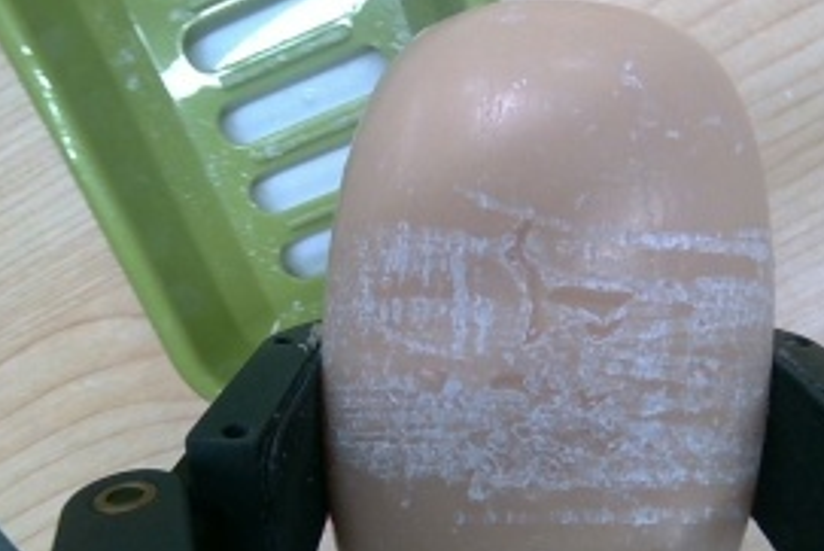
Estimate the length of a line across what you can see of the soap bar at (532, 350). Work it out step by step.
True size ≈ 4.9 cm
Endpoints: (326, 350), (770, 350)
Size in the image = 770 - 326 = 444 px
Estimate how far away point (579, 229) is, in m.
0.06
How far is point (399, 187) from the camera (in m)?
0.07
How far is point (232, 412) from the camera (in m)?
0.07
